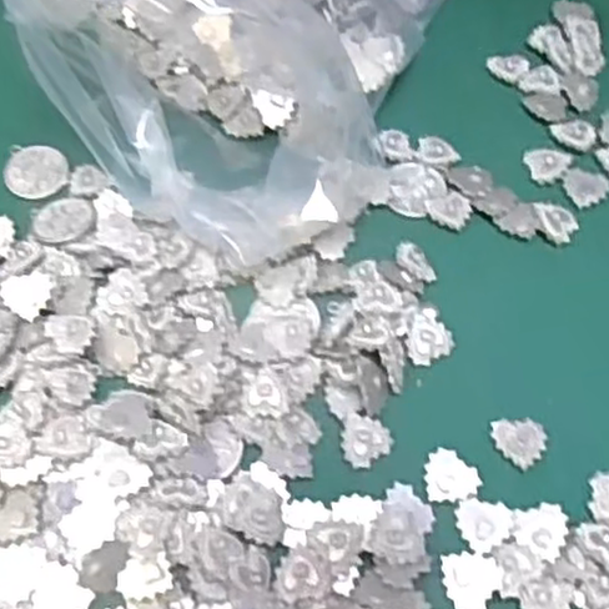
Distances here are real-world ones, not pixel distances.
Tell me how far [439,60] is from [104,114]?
0.573 feet

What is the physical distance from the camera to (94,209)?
39.2 centimetres

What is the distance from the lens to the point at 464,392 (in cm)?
36.0

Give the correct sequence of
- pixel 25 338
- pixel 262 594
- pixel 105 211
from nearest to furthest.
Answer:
pixel 262 594
pixel 25 338
pixel 105 211

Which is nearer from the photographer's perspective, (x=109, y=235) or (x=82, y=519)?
(x=82, y=519)

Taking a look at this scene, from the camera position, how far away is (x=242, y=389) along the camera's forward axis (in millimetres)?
351

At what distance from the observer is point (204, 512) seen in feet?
1.076

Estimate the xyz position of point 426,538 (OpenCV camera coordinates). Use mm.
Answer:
(43, 84, 329)

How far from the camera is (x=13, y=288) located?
36.2cm

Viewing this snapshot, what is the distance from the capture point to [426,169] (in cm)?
41.0

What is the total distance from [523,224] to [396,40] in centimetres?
10.9

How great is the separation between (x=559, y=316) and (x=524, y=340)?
0.020 metres

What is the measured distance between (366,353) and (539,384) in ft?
0.231

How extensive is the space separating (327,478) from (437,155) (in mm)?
162

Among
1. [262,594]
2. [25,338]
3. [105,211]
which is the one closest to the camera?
[262,594]

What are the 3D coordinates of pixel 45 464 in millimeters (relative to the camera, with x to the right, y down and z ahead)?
(-97, 60, 331)

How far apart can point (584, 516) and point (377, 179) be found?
165 millimetres

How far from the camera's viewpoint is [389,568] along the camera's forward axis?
0.319 meters

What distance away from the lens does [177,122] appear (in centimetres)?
40.7

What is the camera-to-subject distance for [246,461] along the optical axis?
0.343 m

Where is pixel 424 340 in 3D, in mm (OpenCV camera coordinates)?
(49, 14, 367)

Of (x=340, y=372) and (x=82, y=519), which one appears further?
(x=340, y=372)
